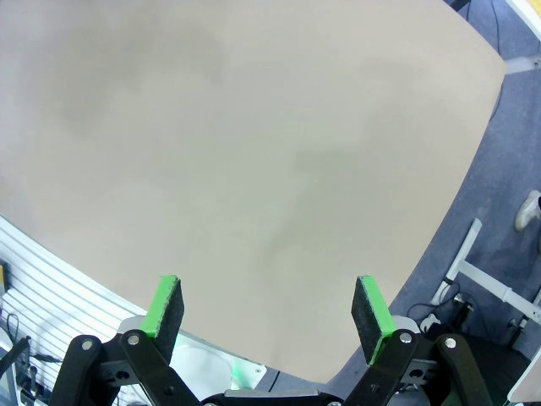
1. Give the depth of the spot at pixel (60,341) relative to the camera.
51.2 cm
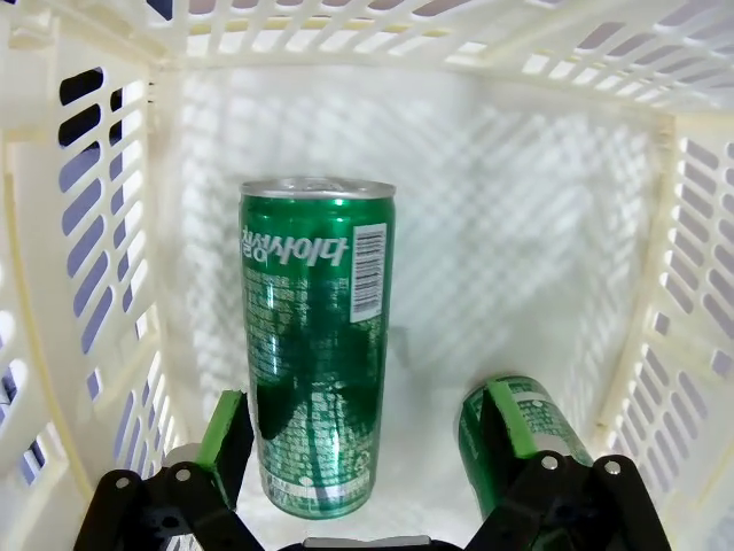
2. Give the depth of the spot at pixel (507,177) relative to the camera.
16.6 cm
